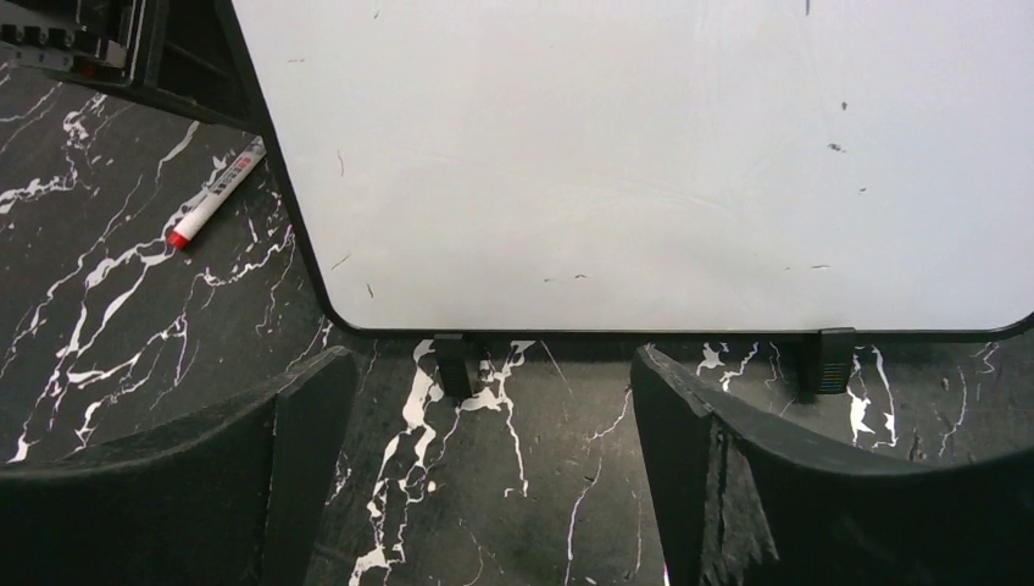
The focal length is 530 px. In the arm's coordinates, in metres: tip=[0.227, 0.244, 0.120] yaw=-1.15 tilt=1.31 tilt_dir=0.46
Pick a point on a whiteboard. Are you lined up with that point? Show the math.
Whiteboard: pixel (605, 165)
Where the gripper would land if it went straight down: (535, 432)
Error right in the picture ≈ 0.039 m
Error up in the picture ≈ 0.077 m
Picture right, in the arm's axes = (cos(yaw), sin(yaw)) = (cos(-1.15), sin(-1.15)) = (0.408, -0.913)
Picture up, in the arm's axes = (-sin(yaw), cos(yaw)) = (0.913, 0.408)
Move = error right · picture right + error up · picture up = 0.039 · (0.408, -0.913) + 0.077 · (0.913, 0.408) = (0.086, -0.004) m
New position = tip + move = (0.227, 0.244) + (0.086, -0.004) = (0.313, 0.240) m
Distance to move = √(0.086² + (-0.004)²) = 0.086 m
Lined up (within 0.02 m)? 0.086 ≥ 0.02, so no
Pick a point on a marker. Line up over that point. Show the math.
Marker: pixel (206, 206)
Where the gripper would land if it went straight down: (535, 432)
Error right in the picture ≈ -0.192 m
Error up in the picture ≈ 0.137 m
Picture right, in the arm's axes = (cos(yaw), sin(yaw)) = (cos(-1.15), sin(-1.15)) = (0.408, -0.913)
Picture up, in the arm's axes = (-sin(yaw), cos(yaw)) = (0.913, 0.408)
Move = error right · picture right + error up · picture up = -0.192 · (0.408, -0.913) + 0.137 · (0.913, 0.408) = (0.047, 0.231) m
New position = tip + move = (0.227, 0.244) + (0.047, 0.231) = (0.274, 0.475) m
Distance to move = √(0.047² + 0.231²) = 0.236 m
Lined up to begin with (within 0.02 m)? 0.236 ≥ 0.02, so no
